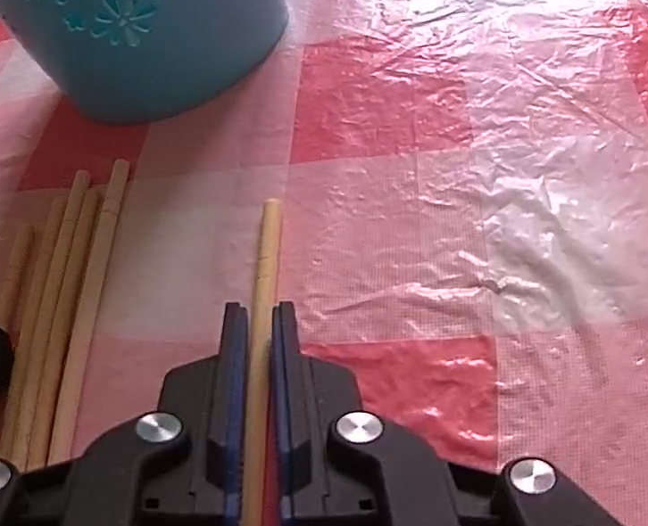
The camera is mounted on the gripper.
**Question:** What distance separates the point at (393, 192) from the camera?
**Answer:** 15 centimeters

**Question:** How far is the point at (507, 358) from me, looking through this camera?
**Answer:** 12 centimeters

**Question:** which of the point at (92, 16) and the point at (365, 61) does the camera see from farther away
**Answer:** the point at (365, 61)

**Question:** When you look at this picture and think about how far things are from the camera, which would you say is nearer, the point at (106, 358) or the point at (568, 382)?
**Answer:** the point at (568, 382)

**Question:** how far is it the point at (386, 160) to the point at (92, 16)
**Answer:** 10 centimeters

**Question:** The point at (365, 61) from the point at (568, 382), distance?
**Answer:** 12 centimeters

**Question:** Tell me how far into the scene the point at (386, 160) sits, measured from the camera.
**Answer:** 16 centimeters

